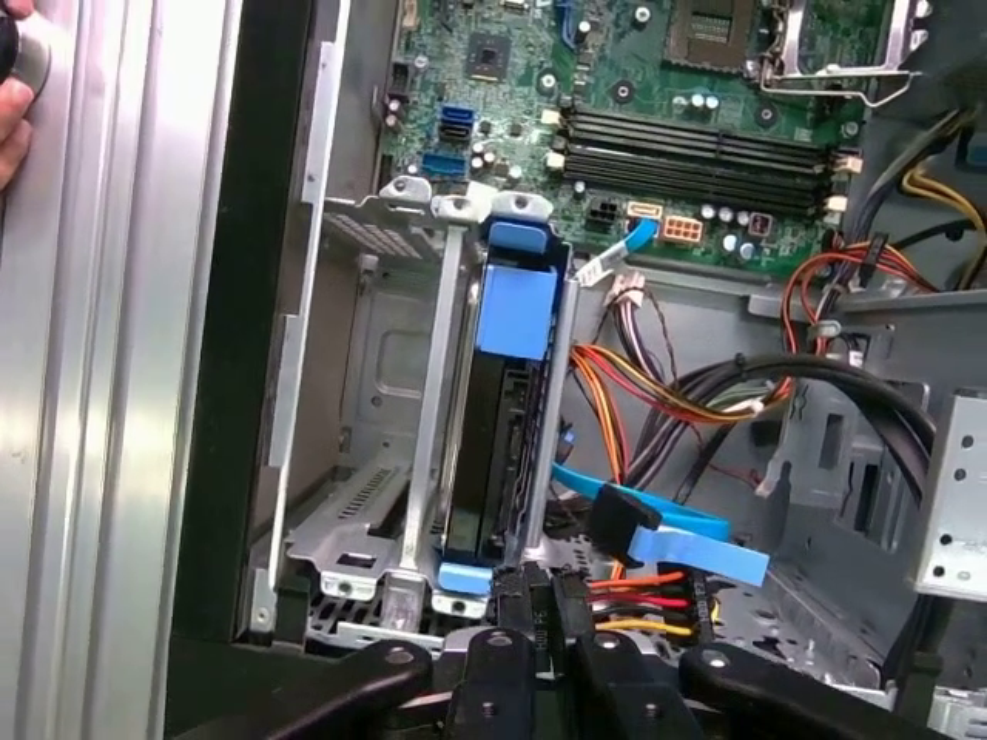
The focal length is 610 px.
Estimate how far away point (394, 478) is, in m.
0.305
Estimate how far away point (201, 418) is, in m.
0.170
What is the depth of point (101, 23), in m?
0.331
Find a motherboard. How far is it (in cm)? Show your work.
Pixel: (622, 108)
Edge pixels: (387, 89), (854, 148)
Size in pixels = sqrt((854 - 387)^2 + (148 - 89)^2) = 471 px
Actual size ≈ 23.9 cm
Distance from the camera = focal length * actual size / size in pixels = 610 * 23.9 / 471 = 31.0 cm
